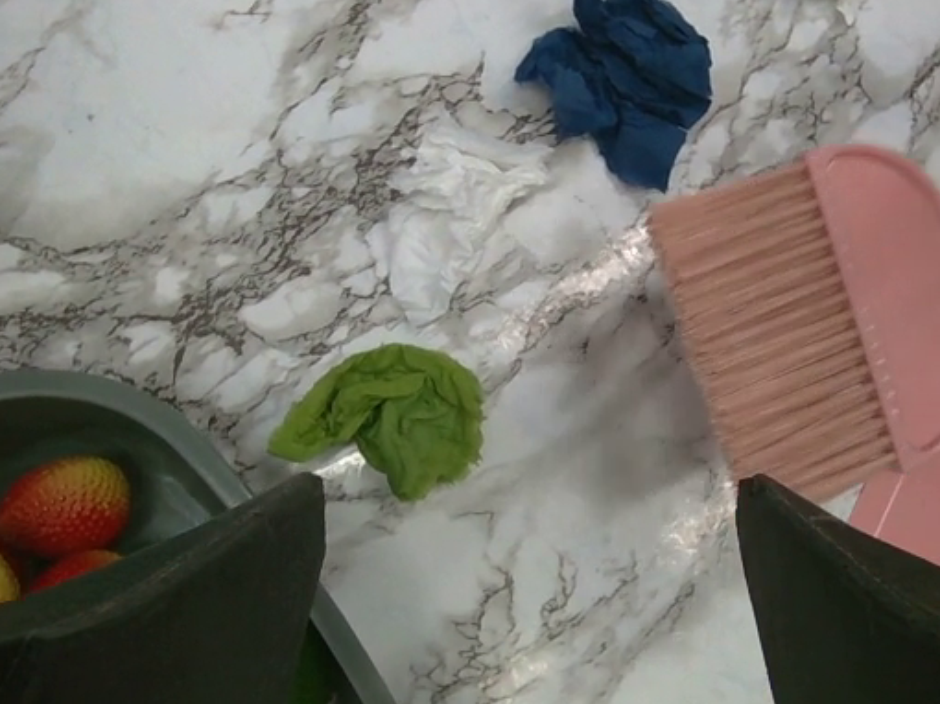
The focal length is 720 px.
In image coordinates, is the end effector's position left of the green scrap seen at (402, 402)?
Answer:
no
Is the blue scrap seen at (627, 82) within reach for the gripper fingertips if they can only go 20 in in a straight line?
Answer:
yes
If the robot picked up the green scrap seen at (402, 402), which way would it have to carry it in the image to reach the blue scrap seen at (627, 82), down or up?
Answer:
up
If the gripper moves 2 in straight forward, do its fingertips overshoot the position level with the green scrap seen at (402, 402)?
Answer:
no
